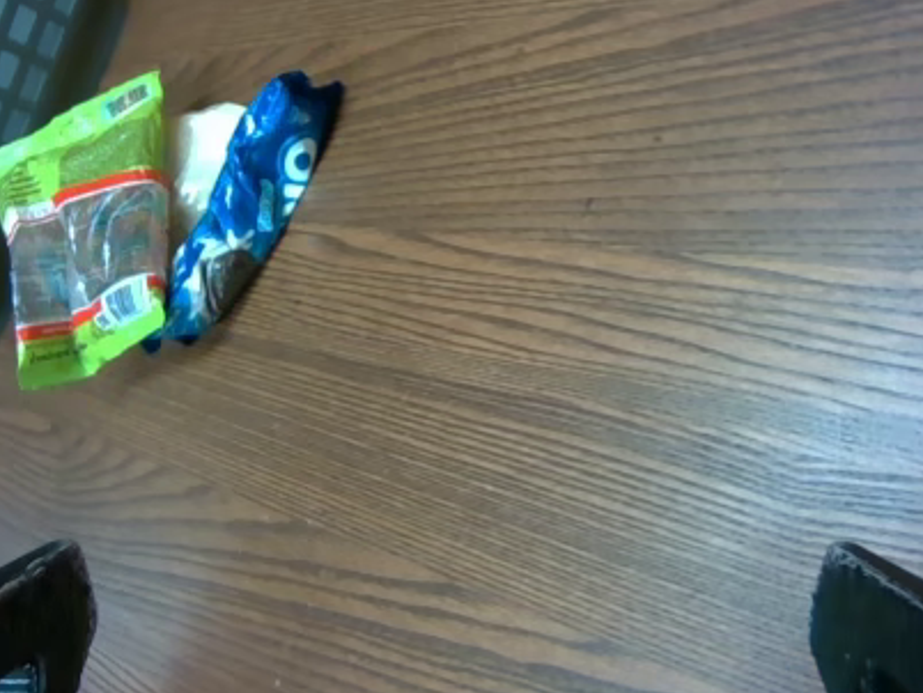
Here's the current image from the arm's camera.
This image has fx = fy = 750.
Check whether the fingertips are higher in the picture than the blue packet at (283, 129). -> No
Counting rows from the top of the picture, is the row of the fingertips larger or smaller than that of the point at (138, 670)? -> Smaller
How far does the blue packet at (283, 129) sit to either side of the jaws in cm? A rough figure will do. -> Left by 10 cm
